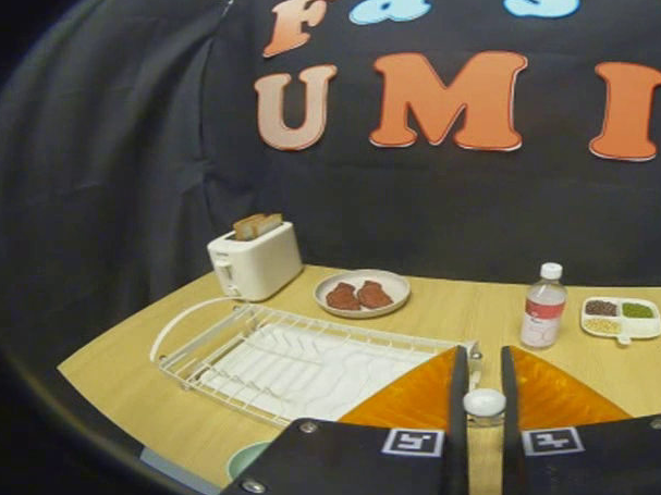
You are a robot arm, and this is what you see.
Query: Is a white toaster visible? Write 1 for yes and 0 for no.
Result: 1
Query: What's the z-distance of pixel (413,124) from the camera?
Result: 0.723 metres
Query: What is the depth value of pixel (171,208)?
Result: 1.082 metres
